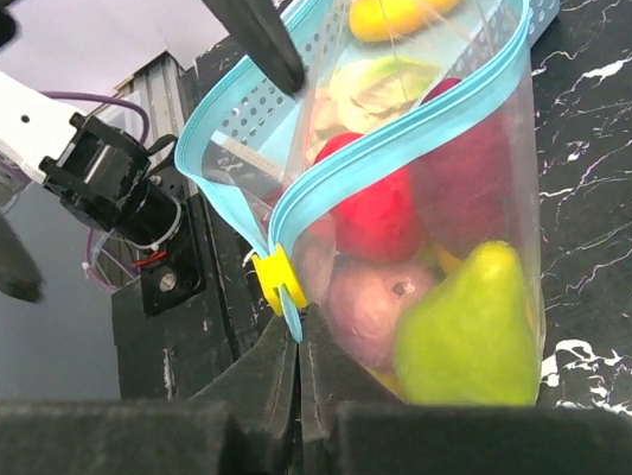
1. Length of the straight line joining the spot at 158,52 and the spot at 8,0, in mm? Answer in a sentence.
The direct distance between the spot at 158,52 and the spot at 8,0 works out to 641 millimetres.
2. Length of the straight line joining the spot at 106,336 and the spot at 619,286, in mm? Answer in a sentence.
The direct distance between the spot at 106,336 and the spot at 619,286 works out to 454 millimetres.
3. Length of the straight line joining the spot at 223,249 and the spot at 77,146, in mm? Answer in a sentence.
The direct distance between the spot at 223,249 and the spot at 77,146 works out to 161 millimetres.
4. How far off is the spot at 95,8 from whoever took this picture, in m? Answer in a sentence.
In camera coordinates, the spot at 95,8 has a depth of 0.668 metres.
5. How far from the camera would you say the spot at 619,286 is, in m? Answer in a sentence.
In this image, the depth of the spot at 619,286 is roughly 0.327 metres.
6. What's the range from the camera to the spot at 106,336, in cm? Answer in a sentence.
The spot at 106,336 appears at a camera distance of 51.7 centimetres.
